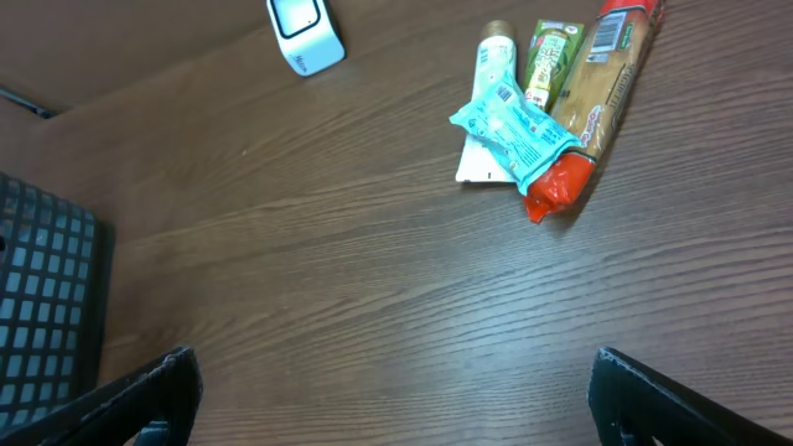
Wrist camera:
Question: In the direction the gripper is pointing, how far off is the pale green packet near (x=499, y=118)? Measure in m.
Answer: approx. 0.375 metres

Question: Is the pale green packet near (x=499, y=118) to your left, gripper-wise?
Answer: no

